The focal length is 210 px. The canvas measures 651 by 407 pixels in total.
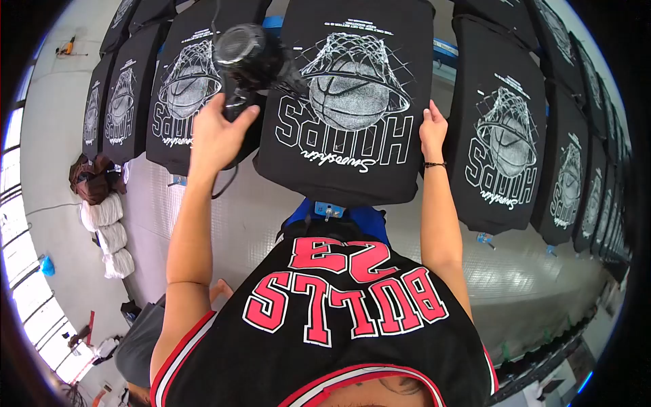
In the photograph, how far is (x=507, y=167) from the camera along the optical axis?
0.425 m

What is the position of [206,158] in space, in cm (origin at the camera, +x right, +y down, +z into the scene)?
(-14.8, -5.9, 24.0)

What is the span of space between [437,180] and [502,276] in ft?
6.634

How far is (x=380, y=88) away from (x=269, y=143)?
31.2cm

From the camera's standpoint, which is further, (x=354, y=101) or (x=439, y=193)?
(x=354, y=101)

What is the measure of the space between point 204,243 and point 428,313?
33.0 cm

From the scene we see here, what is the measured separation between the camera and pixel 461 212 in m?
0.491

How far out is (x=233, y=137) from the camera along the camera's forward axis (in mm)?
247

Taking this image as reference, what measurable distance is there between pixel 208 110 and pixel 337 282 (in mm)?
299

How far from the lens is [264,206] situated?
1.605m

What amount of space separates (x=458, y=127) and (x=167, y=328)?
0.736m

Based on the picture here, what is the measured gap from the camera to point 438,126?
0.387 meters

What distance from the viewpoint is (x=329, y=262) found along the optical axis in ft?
1.007

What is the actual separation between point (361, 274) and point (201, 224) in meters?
0.260

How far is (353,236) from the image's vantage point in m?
0.520

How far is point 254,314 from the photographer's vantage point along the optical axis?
0.197 meters

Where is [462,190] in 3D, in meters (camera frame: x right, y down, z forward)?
(0.390, -0.038, 0.472)

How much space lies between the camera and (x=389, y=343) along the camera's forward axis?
161mm

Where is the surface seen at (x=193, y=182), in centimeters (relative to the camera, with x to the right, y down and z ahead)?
(-17.0, -3.0, 24.4)
